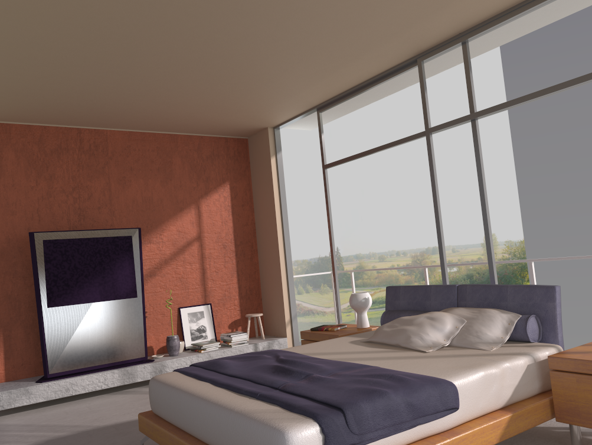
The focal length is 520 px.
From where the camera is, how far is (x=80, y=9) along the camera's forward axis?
3654 millimetres

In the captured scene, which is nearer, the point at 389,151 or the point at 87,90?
the point at 87,90

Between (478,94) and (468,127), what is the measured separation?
156cm

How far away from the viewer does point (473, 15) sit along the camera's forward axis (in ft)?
14.2

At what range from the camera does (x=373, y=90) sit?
609 cm

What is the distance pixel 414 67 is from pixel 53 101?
373 cm

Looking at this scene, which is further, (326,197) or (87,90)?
(326,197)

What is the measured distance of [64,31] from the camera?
3946 mm

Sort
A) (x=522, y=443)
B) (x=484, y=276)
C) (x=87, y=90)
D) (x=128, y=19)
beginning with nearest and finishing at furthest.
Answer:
(x=522, y=443), (x=128, y=19), (x=87, y=90), (x=484, y=276)

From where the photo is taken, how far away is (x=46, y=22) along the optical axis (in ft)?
12.5

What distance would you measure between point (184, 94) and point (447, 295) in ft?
11.1

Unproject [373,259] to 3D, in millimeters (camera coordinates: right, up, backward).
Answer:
(3531, -1659, -23728)

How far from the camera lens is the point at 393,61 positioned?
5.20 meters

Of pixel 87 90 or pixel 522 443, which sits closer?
pixel 522 443

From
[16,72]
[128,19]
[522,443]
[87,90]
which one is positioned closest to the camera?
[522,443]

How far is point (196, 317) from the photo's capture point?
22.7ft

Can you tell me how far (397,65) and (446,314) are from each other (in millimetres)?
2686

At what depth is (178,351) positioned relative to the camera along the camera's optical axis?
6.38 metres

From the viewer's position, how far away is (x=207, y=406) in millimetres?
2841

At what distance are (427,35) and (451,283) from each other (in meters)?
20.0

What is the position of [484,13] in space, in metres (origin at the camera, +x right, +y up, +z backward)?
(1.55, 1.72, -4.32)

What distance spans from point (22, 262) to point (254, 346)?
2.91 meters

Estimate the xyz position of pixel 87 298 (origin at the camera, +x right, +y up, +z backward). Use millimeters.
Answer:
(-2314, -846, -5811)
